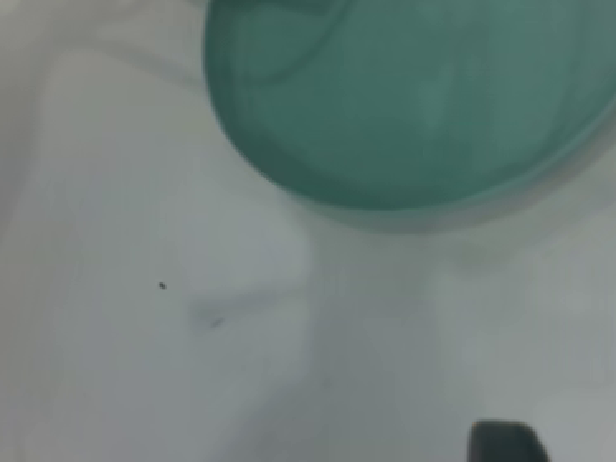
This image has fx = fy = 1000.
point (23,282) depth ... 47.5 cm
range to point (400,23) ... 42.6 cm
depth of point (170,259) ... 44.3 cm
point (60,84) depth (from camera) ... 50.8 cm
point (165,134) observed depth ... 46.8 cm
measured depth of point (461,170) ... 39.0 cm
